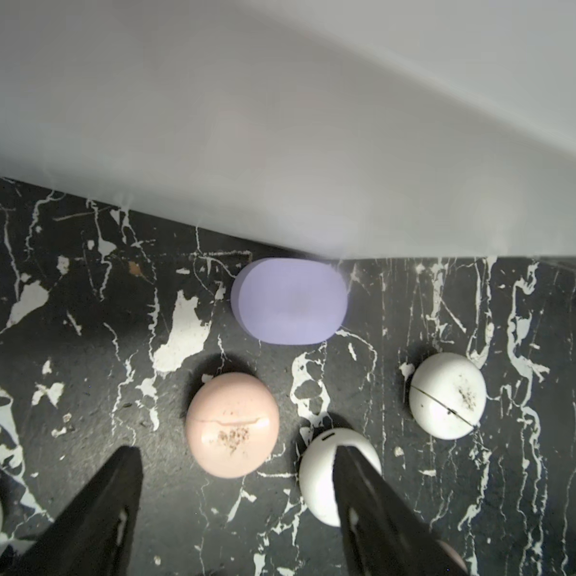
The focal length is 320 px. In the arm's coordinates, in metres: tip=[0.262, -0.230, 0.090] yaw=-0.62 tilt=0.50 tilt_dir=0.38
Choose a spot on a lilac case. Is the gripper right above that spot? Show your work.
Lilac case: pixel (287, 293)
Spot straight below the gripper: (197, 374)
Offset right in the picture ≈ 0.040 m
Offset up in the picture ≈ 0.042 m
Picture right, in the arm's axes = (cos(yaw), sin(yaw)) = (cos(-0.62), sin(-0.62)) = (0.814, -0.581)
Picture up, in the arm's axes = (-sin(yaw), cos(yaw)) = (0.581, 0.814)
Move = offset right · picture right + offset up · picture up = 0.040 · (0.814, -0.581) + 0.042 · (0.581, 0.814) = (0.057, 0.011) m
Goal = tip + move = (0.262, -0.230) + (0.057, 0.011) = (0.319, -0.219) m
Distance to move = √(0.057² + 0.011²) = 0.058 m
Lined up (within 0.02 m)? 0.058 ≥ 0.02, so no
